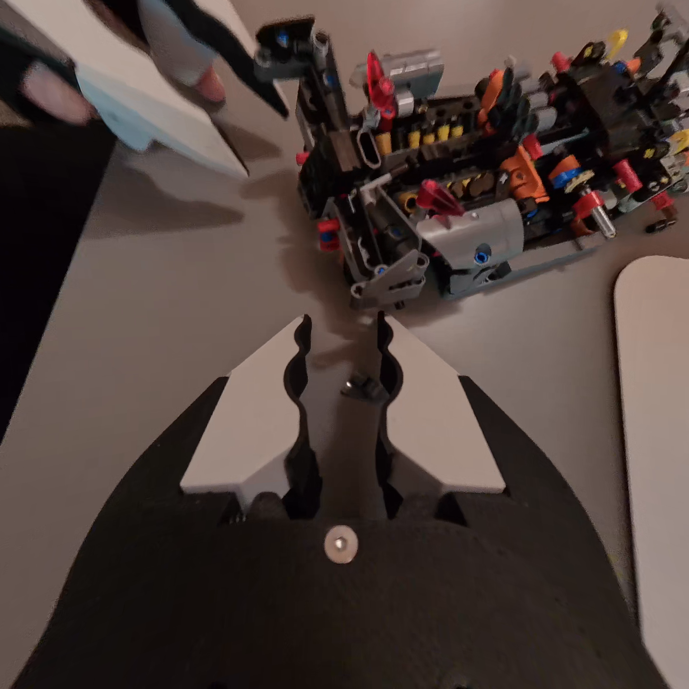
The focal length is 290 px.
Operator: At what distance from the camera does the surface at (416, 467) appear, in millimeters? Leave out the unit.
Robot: 66
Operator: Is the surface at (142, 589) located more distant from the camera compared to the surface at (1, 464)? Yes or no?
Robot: No
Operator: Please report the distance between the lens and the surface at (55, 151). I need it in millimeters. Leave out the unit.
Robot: 177
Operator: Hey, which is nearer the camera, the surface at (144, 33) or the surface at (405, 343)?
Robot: surface at (405, 343)
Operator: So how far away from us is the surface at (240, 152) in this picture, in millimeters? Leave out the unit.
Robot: 177
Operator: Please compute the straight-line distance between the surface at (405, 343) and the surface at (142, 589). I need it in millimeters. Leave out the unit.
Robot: 92
